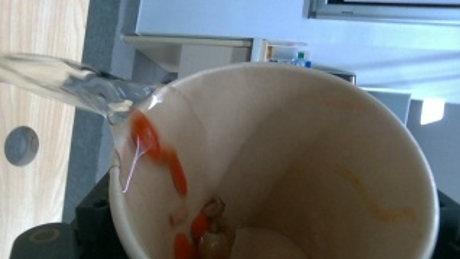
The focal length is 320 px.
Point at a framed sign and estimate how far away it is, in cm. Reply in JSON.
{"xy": [440, 0], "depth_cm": 126.0}
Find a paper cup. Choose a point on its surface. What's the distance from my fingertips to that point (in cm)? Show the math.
Where the fingertips would meet: pixel (251, 168), depth ≈ 11.2 cm
Paper cup: pixel (290, 143), depth ≈ 11.9 cm
Forward = object depth − fingertip depth = 11.9 − 11.2 = 0.7 cm
Right of the fingertips ≈ 1.5 cm
Down from the fingertips ≈ -0.9 cm
Total distance = √(forward² + right² + down²) = √(0.7² + 1.5² + (-0.9)²) = 1.9 cm
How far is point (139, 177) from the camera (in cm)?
8.3
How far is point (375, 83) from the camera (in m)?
1.824
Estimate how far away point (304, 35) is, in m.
1.391
